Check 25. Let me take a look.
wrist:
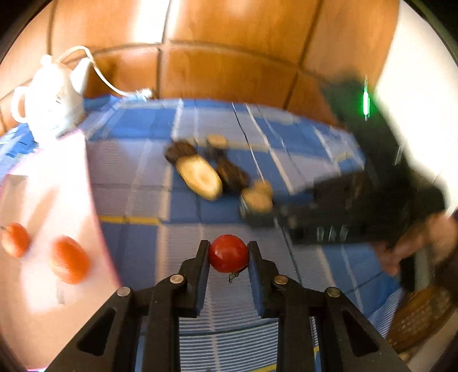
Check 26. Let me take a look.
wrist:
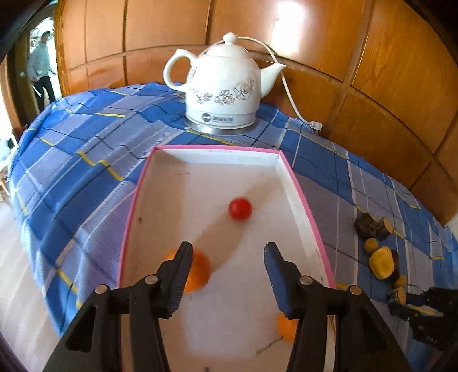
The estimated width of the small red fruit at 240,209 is 1.0 in.
